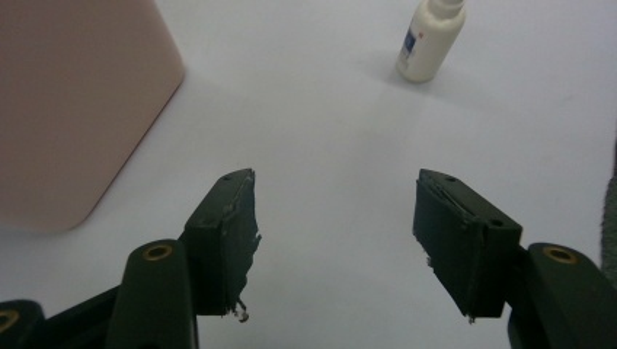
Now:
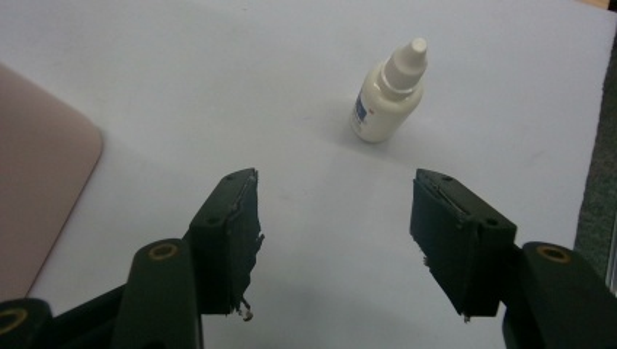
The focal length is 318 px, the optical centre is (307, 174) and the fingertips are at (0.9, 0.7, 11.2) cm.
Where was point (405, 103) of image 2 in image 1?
[453, 21]
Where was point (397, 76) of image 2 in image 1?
out of view
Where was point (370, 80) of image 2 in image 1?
[422, 4]
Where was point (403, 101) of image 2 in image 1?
[451, 19]
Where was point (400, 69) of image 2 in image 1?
out of view
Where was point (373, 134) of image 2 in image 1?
[419, 69]
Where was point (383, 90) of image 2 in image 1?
[434, 8]
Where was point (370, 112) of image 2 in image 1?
[419, 37]
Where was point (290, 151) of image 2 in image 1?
[343, 87]
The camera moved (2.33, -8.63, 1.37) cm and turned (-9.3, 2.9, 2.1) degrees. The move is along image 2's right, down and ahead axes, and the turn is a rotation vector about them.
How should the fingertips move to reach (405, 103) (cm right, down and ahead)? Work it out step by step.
Same point in image 1: (453, 21)
Lens distortion: small
Without the rotation = (453, 21) rotated by (9.3, -2.9, -2.1) degrees = (440, -50)
Shift in y = -50 - 103 = -153 px
Pixels from centre = -50 - 174 = -224 px
Depth = (focal length * move down - pixels from centre * move ahead) / shift = (318 * (-8.63) - (-224) * 1.37) / (-153) = (-2744.34 - (-306.88)) / (-153) = -2437.46 / (-153) = 15.9 cm
Right of the camera = (x - centre x) * depth / focal length = (405 - 307) * 15.9 / 318 = 4.9 cm
Down from the camera = (y - centre y) * depth / focal length = (103 - 174) * 15.9 / 318 = -3.6 cm
Offset = (right, down, depth) - fingertips = (4.9, -3.6, 15.9) - (0.9, 0.7, 11.2) = (4.0, -4.3, 4.7) cm
If I closed now, would that point be between the fingertips? no
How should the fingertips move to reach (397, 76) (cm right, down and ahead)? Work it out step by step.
Same point in image 1: out of view, so can't triangulate
Estimated depth ≈ 14.5 cm
Right of the camera = (x - centre x) * depth / focal length = (397 - 307) * 14.5 / 318 = 4.1 cm
Down from the camera = (y - centre y) * depth / focal length = (76 - 174) * 14.5 / 318 = -4.5 cm
Offset = (right, down, depth) - fingertips = (4.1, -4.5, 14.5) - (0.9, 0.7, 11.2) = (3.2, -5.2, 3.3) cm
If I closed now, would that point be between the fingertips? no
